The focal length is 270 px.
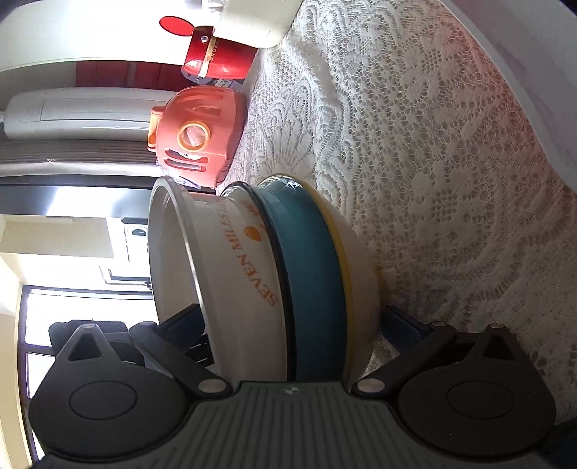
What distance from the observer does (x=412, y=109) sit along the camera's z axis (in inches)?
5.38

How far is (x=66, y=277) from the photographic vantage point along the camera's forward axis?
6.841 feet

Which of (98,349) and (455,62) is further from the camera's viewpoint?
(455,62)

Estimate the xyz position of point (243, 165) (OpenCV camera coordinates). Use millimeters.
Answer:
(-80, -128, 427)

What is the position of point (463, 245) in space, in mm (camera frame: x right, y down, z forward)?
(83, 1, 111)

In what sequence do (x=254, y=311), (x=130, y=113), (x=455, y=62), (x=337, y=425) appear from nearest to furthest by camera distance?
1. (x=337, y=425)
2. (x=254, y=311)
3. (x=455, y=62)
4. (x=130, y=113)

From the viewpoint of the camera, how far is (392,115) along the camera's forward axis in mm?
151

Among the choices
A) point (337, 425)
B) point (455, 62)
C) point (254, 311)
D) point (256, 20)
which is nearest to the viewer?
point (337, 425)

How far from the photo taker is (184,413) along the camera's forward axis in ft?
0.145

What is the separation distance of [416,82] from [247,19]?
0.280m

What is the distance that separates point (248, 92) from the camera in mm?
431

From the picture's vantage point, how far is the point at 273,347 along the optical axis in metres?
0.080

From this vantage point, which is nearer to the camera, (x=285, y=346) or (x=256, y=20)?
(x=285, y=346)

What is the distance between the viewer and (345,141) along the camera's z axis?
0.196 meters

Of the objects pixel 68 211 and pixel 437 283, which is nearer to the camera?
pixel 437 283

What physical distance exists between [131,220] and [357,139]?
1830 mm

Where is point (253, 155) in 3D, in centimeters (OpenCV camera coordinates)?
(-5.8, -13.1, 38.6)

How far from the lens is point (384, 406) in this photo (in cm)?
4.8

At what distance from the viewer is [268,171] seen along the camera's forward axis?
0.329 m

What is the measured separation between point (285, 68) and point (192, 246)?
323 mm

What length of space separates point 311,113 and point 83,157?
1.604m

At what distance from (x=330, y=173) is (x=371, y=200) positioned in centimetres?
5.2

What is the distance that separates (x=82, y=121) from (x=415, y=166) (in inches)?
68.83
